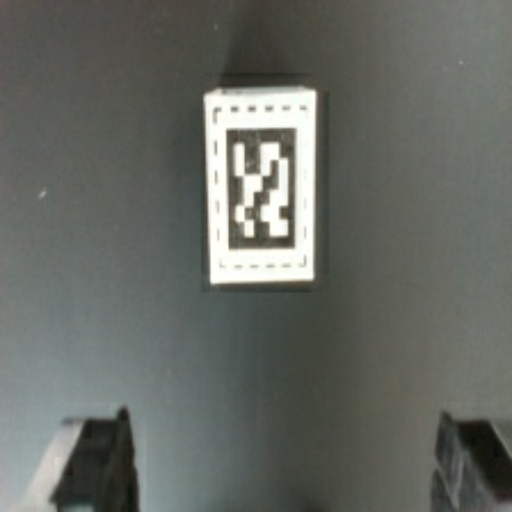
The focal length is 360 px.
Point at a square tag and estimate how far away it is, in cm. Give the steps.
Pixel: (259, 140)
Edge pixels: (206, 185), (314, 185)
Size in the image = 314 - 206 = 108 px
Actual size ~ 3.1 cm
Distance = focal length * actual size / size in the image = 360 * 3.1 / 108 = 10.3 cm
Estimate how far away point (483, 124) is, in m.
0.130
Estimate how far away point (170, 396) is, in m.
0.145
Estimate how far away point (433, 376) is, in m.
0.144
